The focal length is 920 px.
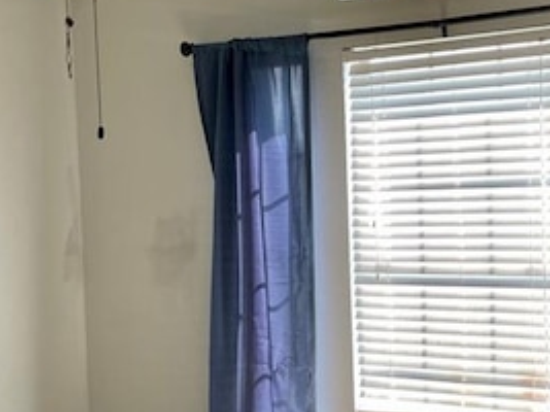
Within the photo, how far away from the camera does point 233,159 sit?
10.8ft

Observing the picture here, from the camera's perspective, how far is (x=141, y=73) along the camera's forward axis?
3647mm

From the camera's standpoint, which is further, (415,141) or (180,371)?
(180,371)

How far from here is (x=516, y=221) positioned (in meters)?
2.88

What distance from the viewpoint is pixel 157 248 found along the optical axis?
364 cm

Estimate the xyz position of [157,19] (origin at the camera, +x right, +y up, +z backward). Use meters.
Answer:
(-0.45, 0.72, -3.59)

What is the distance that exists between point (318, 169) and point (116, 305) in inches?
42.7

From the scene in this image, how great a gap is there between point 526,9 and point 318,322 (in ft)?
4.19

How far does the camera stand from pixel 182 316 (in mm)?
3583

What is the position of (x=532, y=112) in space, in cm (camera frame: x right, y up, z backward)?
(81, 30, -285)

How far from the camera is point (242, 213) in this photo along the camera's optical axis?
3276mm

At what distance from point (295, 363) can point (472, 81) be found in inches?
45.3

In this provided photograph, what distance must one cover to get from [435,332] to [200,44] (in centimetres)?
137

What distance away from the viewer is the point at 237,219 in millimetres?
3294

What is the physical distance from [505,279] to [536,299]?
0.12 m

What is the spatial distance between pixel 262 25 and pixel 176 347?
1.28 metres

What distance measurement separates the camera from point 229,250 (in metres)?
3.33

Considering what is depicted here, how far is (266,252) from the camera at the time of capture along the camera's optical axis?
3.26 meters

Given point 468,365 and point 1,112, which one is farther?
point 1,112

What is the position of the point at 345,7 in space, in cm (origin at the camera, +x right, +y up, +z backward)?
(24, 68, -317)
